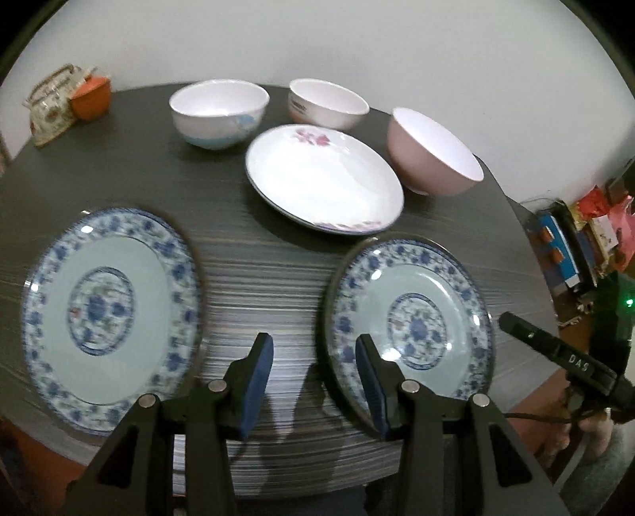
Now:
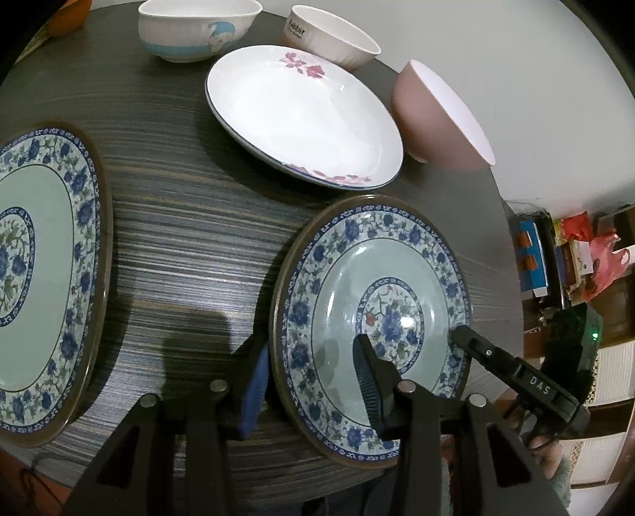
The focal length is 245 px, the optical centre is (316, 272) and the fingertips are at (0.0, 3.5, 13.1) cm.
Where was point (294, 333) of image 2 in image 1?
[342, 338]
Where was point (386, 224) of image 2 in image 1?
[399, 253]
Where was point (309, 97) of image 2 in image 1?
[322, 163]
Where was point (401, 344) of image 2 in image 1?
[428, 343]
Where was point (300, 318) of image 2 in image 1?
[345, 328]
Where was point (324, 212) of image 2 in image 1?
[350, 253]
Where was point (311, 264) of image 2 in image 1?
[348, 291]
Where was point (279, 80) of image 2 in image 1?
[297, 153]
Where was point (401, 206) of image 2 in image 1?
[409, 237]
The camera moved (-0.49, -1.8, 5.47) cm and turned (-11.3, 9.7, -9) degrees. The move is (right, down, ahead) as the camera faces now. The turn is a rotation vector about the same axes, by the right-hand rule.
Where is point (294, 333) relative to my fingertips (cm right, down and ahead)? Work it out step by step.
In image 1: (342, 338)
Lens distortion: small
Corrected for the turn = (342, 338) rotated by (11.3, -9.7, 9) degrees = (294, 288)
Disparity in y = 288 − 333 = -45 px
Pixels from centre = 288 − 272 = 16 px
Depth = (focal length × move down − pixels from centre × move ahead) ÷ disparity = (245 × (-1.8) − 16 × 5.47) ÷ (-45) = (-441 − 87.52) ÷ (-45) = -528.52 ÷ (-45) = 11.7 cm
Right of the camera = (x − centre x) × depth ÷ focal length = (294 − 316) × 11.7 ÷ 245 = -1.1 cm
Down from the camera = (y − centre y) × depth ÷ focal length = (333 − 272) × 11.7 ÷ 245 = 2.9 cm
From the fingertips = (right, down, depth) − fingertips = (-1.1, 2.9, 11.7) − (0.0, 3.5, 13.1) = (-1.1, -0.6, -1.4) cm
Between the fingers? yes
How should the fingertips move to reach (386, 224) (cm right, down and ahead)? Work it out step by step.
In image 1: (399, 253)
Lens distortion: too large to triangulate
Depth by eye ≈ 17.3 cm
Right of the camera ≈ 5.2 cm
Down from the camera ≈ -3.6 cm
From the fingertips = (right, down, depth) − fingertips = (5.2, -3.6, 17.3) − (0.0, 3.5, 13.1) = (5.2, -7.1, 4.2) cm
Between the fingers? no
